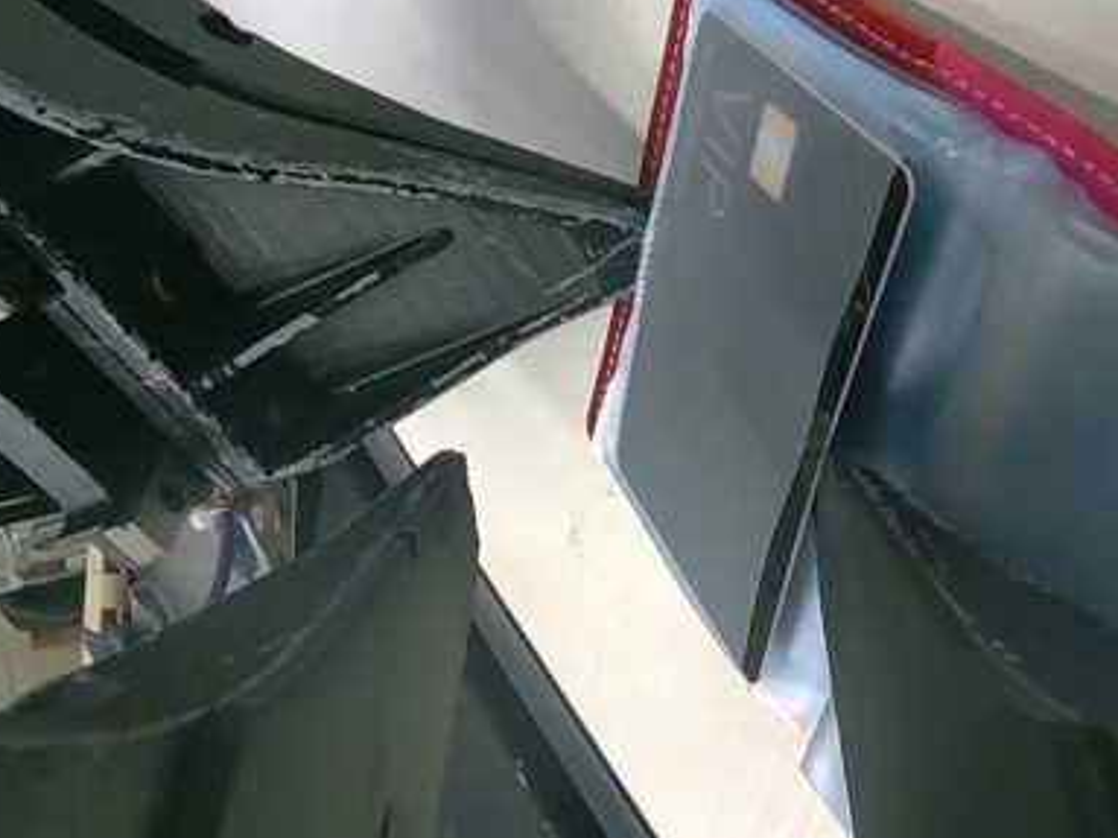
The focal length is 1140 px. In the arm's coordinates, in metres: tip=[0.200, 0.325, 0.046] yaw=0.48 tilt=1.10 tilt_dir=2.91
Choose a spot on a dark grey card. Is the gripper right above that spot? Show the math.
Dark grey card: pixel (780, 205)
Where the gripper would land: (786, 438)
Offset right in the image ≈ -0.003 m
Offset up in the image ≈ 0.033 m
Image right, in the arm's axes = (cos(yaw), sin(yaw)) = (cos(0.48), sin(0.48)) = (0.887, 0.462)
Image up, in the arm's axes = (-sin(yaw), cos(yaw)) = (-0.462, 0.887)
Move = offset right · image right + offset up · image up = -0.003 · (0.887, 0.462) + 0.033 · (-0.462, 0.887) = (-0.018, 0.028) m
Goal = tip + move = (0.200, 0.325) + (-0.018, 0.028) = (0.182, 0.353) m
Length of the move = √((-0.018)² + 0.028²) = 0.033 m
Lined up (within 0.02 m)? 0.033 ≥ 0.02, so no
